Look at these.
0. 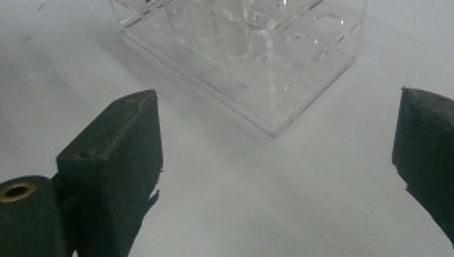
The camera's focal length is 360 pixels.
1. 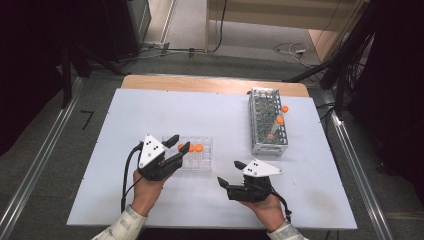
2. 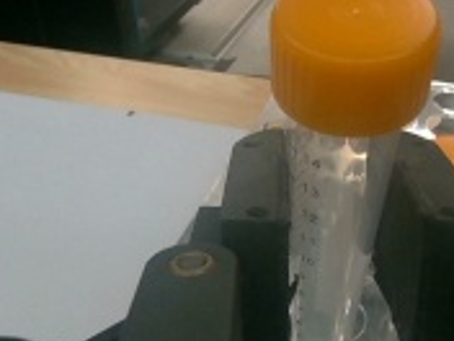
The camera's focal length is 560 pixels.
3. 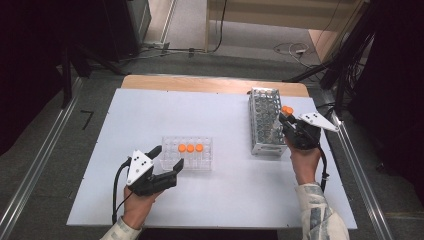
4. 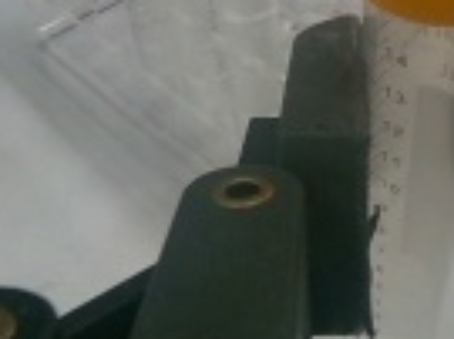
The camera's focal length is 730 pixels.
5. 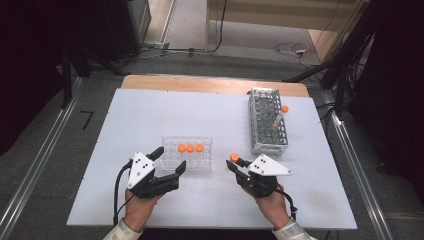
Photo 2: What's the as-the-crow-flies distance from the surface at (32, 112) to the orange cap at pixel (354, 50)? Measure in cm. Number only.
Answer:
39.3
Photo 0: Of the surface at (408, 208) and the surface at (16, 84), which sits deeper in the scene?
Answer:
surface at (16, 84)
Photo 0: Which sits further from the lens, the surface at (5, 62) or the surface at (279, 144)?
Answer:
surface at (5, 62)
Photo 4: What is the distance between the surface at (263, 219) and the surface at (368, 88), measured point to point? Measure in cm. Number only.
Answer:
1.9
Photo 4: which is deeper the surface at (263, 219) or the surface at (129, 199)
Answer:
surface at (129, 199)
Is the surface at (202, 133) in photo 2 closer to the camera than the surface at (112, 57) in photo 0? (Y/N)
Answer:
N
